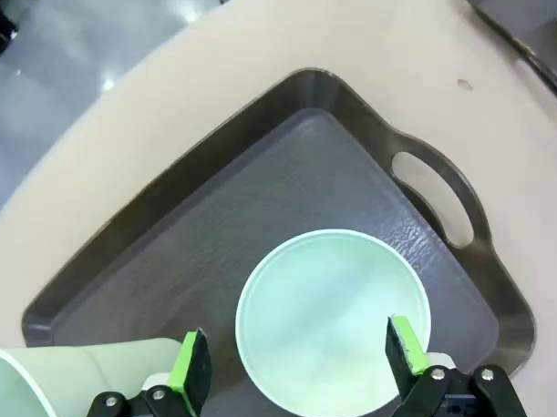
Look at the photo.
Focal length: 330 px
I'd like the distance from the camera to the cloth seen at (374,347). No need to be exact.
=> not in frame
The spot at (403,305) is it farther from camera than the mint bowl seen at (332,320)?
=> no
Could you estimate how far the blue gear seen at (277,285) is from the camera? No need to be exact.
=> blue gear not found
